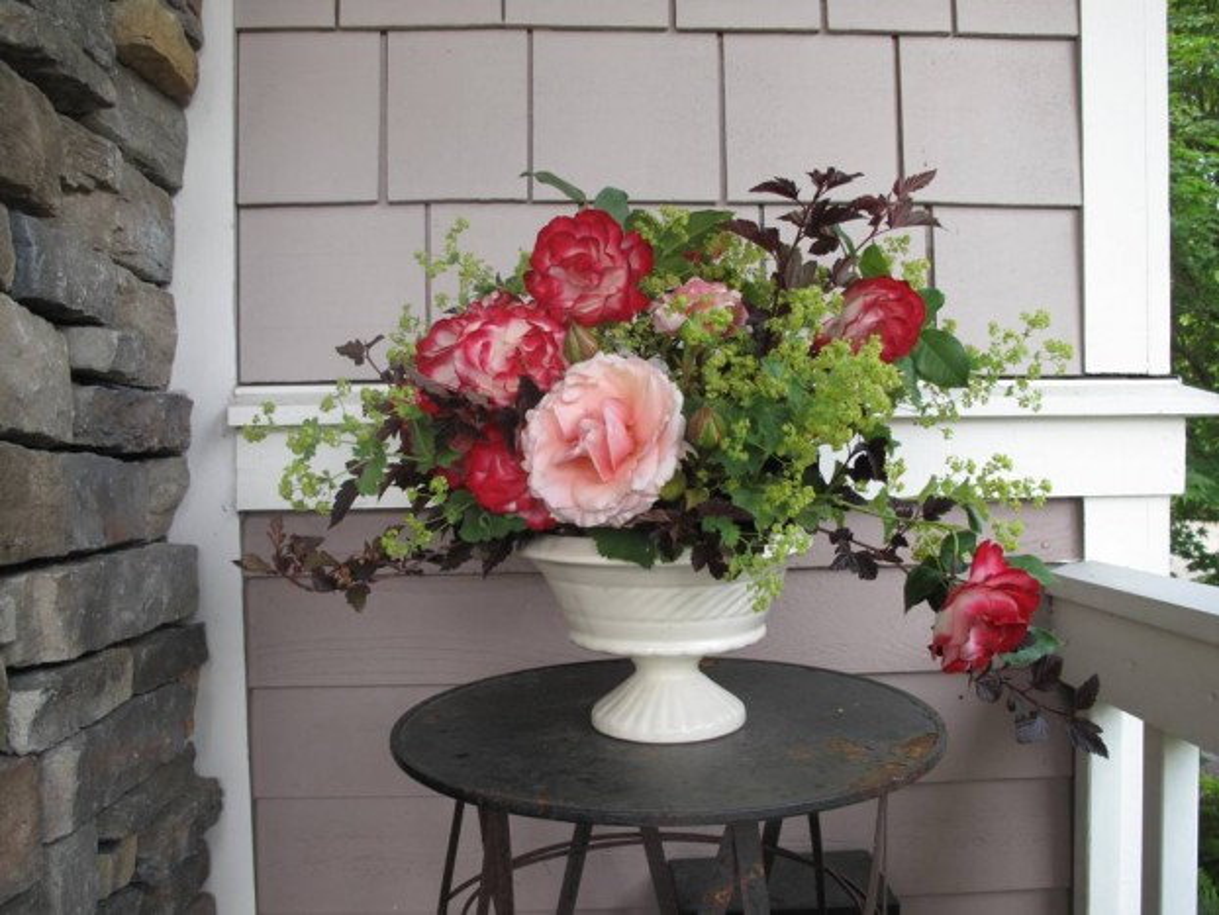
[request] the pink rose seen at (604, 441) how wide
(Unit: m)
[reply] Just about 0.117 m.
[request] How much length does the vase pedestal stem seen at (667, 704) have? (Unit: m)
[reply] About 0.116 m, I think.
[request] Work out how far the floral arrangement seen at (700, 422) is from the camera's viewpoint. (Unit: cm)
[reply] Roughly 95.8 cm.
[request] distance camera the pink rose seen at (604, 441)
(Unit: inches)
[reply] Estimated at 36.3 in.
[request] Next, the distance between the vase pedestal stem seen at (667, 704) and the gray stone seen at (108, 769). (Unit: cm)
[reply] Best guess: 47.1 cm.
